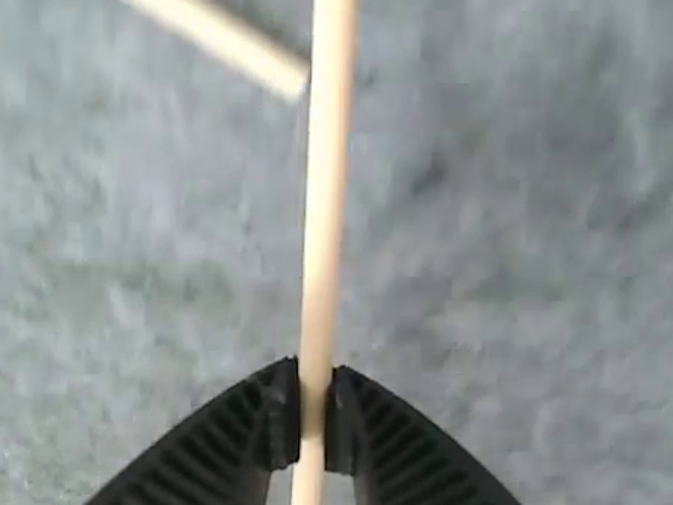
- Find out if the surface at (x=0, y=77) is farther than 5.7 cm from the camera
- Yes.
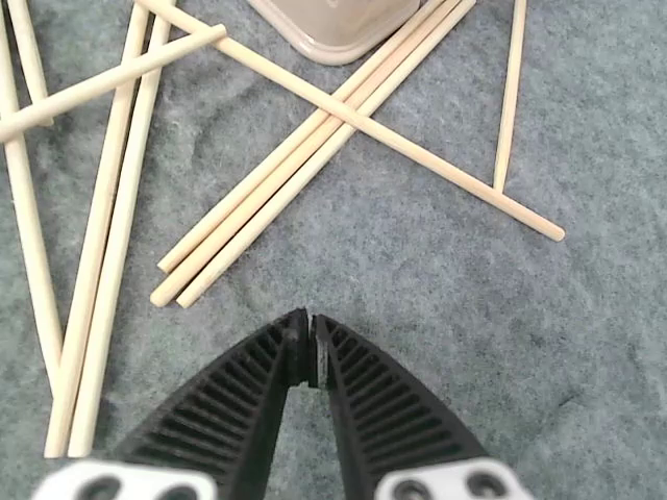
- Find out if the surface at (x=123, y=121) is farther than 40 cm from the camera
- No.
